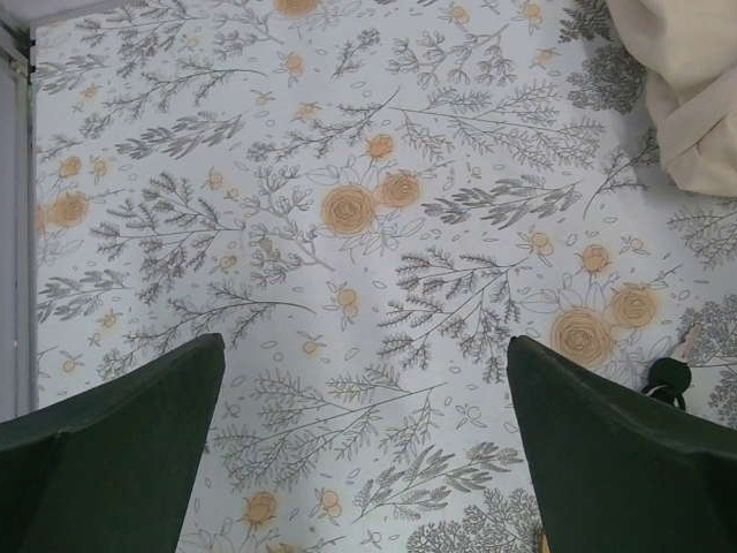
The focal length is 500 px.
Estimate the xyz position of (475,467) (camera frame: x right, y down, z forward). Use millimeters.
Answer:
(66, 119, 306)

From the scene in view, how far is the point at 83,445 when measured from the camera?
0.078 m

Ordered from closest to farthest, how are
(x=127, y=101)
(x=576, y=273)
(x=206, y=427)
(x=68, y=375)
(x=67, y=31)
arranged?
(x=206, y=427) < (x=576, y=273) < (x=68, y=375) < (x=127, y=101) < (x=67, y=31)

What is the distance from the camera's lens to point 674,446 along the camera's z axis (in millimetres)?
70

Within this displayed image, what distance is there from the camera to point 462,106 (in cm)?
37.6

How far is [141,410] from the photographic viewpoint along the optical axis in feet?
0.319

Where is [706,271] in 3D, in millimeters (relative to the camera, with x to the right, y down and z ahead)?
(223, -3, 322)

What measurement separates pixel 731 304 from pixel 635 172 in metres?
0.108

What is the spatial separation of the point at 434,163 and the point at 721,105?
17.6 centimetres

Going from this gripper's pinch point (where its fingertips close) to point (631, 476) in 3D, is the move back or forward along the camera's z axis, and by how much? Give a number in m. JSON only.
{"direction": "back", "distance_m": 0.070}

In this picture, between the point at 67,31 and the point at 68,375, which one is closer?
the point at 68,375

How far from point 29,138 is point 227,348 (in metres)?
0.262

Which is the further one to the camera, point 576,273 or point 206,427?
point 576,273

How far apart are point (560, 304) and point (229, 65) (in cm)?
32.2

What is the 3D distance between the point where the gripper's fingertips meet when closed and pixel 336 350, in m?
0.190

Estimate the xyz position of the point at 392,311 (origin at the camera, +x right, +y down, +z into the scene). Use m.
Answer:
(0.016, 0.024, 0.339)

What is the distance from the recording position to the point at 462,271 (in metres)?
0.341

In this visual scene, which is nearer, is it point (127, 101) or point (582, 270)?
point (582, 270)

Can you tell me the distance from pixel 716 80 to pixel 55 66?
502 mm

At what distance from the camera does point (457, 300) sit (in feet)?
1.101

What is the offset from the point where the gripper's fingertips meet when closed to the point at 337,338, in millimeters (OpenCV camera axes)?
(-20, 22, 189)

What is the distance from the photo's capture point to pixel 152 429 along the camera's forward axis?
10.2cm

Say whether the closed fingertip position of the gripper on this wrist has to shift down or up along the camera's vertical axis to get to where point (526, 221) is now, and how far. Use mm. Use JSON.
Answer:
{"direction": "up", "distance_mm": 58}

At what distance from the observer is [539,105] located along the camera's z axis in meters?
0.369

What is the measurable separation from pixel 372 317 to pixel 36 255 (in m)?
0.269

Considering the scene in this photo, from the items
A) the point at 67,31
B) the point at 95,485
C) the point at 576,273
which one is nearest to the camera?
the point at 95,485

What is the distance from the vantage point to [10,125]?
433 mm
